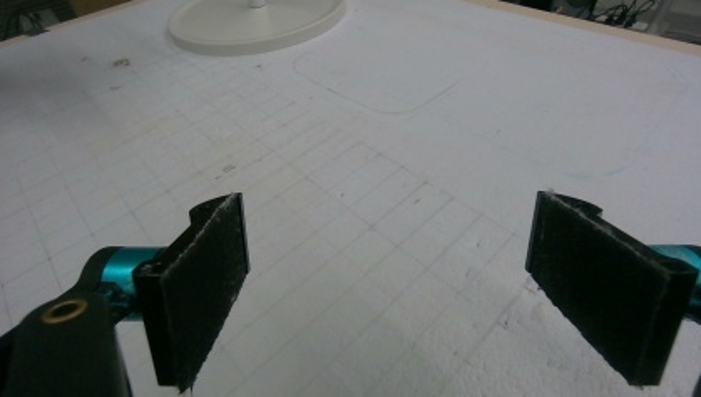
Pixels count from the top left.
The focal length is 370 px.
camera-to-point (425, 161) distance - 0.234 m
camera-to-point (265, 342) distance - 0.162 m
camera-to-point (148, 159) distance - 0.260 m
camera-to-point (444, 273) distance - 0.178 m
camera-to-point (484, 126) distance - 0.255 m
